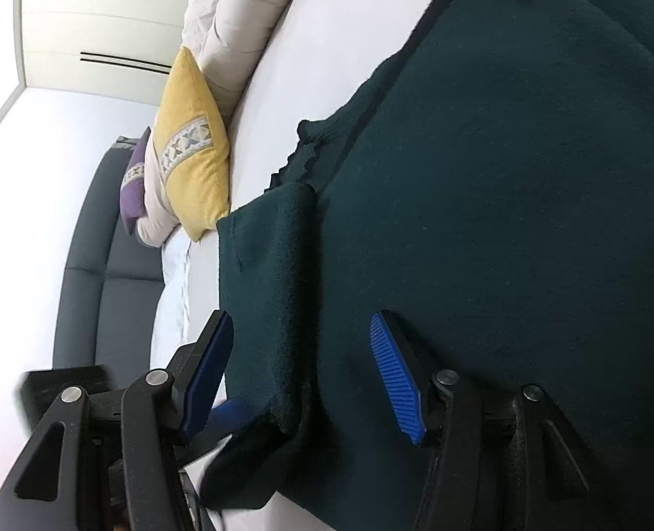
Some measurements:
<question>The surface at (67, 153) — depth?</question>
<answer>5.2 feet.</answer>
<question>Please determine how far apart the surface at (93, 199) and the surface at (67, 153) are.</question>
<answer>Close to 2.5 feet.</answer>
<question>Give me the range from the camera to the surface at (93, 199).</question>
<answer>Roughly 4.7 feet.</answer>
